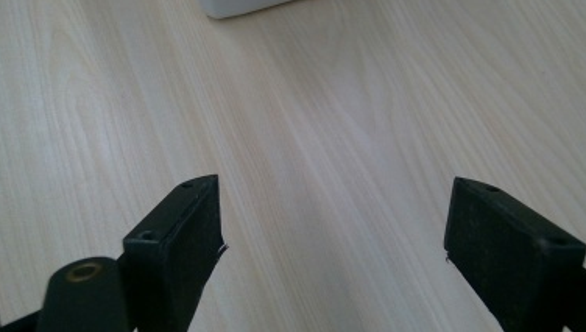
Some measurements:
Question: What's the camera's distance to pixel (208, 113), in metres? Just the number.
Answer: 0.225

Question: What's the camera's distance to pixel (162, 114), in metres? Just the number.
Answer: 0.222

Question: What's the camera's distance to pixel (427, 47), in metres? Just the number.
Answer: 0.254

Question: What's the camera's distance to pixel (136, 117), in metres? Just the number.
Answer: 0.220

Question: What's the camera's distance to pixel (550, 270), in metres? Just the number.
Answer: 0.064

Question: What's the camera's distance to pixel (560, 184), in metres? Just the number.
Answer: 0.235

